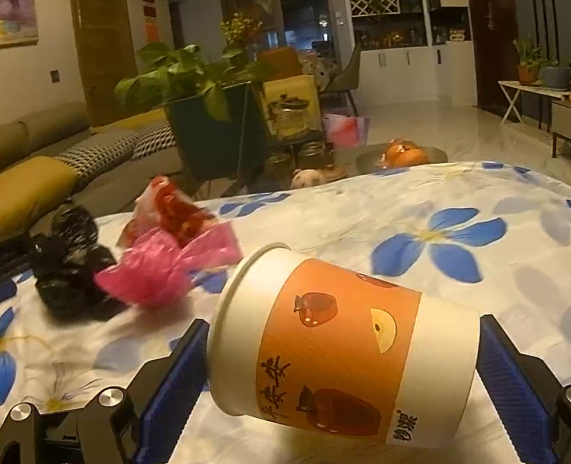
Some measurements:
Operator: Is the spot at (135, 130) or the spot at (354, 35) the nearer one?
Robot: the spot at (135, 130)
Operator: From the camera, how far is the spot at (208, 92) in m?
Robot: 0.50 metres
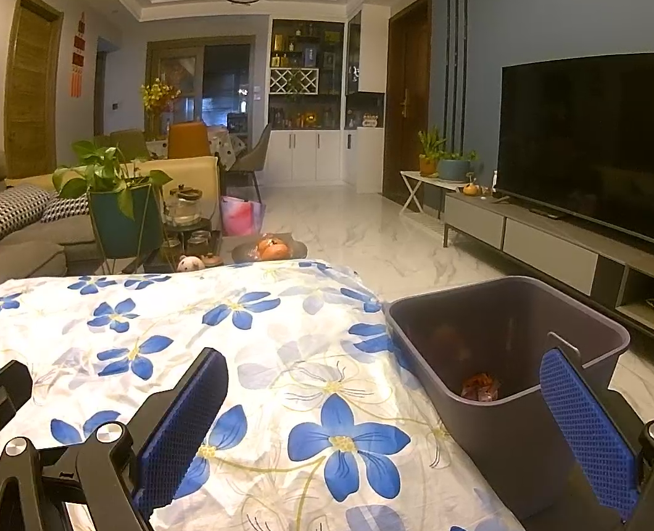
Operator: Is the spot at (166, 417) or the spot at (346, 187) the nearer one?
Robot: the spot at (166, 417)
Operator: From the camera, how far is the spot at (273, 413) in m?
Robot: 0.27 metres
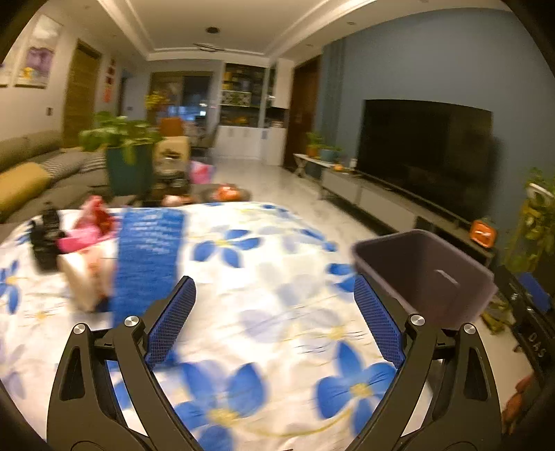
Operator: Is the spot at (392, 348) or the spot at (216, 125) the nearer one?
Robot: the spot at (392, 348)
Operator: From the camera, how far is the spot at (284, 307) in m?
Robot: 0.20 metres
